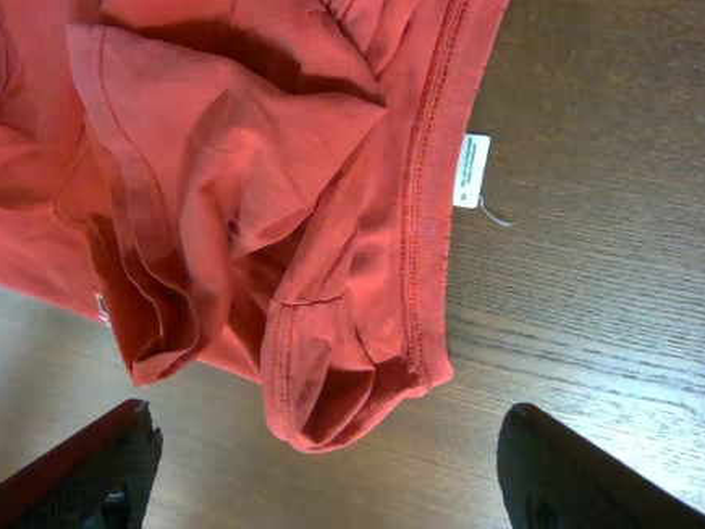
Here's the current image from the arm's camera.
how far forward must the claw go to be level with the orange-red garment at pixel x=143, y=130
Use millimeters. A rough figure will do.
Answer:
158
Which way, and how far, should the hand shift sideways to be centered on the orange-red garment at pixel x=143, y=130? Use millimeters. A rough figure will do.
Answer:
82 left
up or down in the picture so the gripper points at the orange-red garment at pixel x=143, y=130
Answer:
up
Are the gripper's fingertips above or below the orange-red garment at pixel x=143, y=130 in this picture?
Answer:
below
